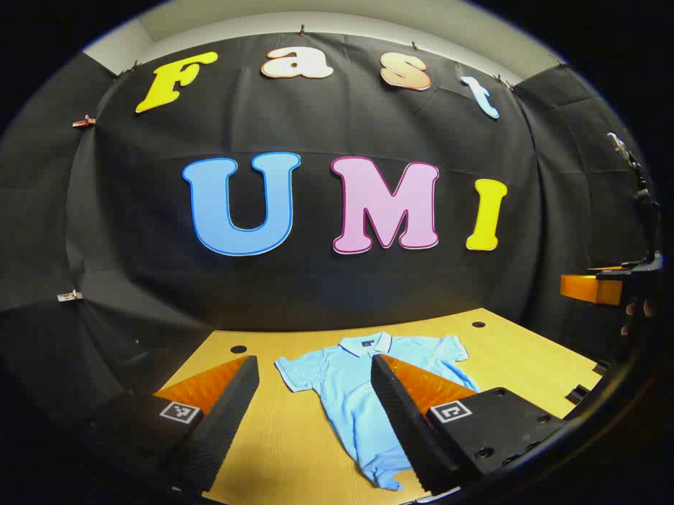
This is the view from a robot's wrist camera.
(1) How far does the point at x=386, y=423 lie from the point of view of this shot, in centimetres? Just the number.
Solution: 33.3
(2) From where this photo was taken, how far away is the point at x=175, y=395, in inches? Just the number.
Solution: 2.8
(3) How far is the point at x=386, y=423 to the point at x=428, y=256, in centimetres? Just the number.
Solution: 57.8
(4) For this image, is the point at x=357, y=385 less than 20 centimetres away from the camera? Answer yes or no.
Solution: No
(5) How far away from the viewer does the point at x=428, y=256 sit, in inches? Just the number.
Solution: 28.9
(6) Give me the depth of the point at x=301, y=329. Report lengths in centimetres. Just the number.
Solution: 74.6
